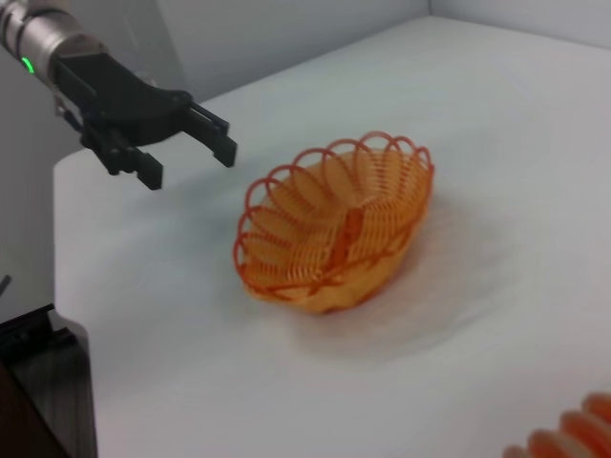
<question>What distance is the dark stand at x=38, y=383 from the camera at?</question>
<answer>1584 millimetres</answer>
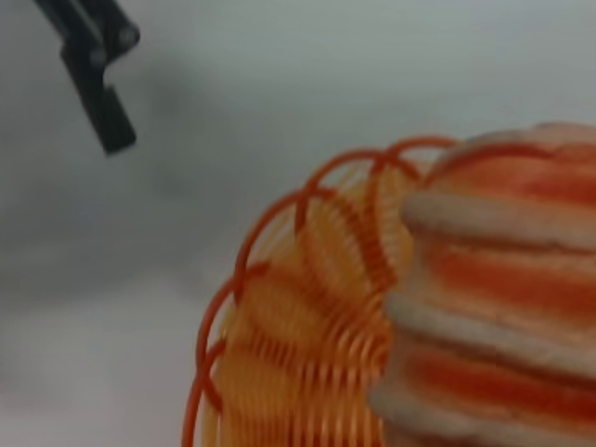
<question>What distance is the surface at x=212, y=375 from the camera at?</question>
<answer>253 millimetres</answer>
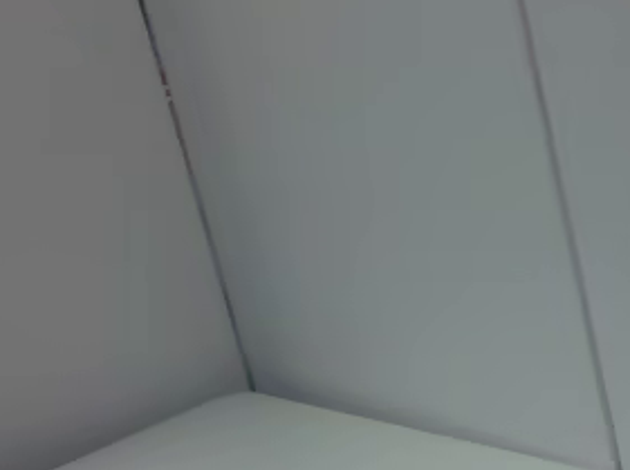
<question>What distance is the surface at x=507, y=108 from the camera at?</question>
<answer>627 millimetres</answer>
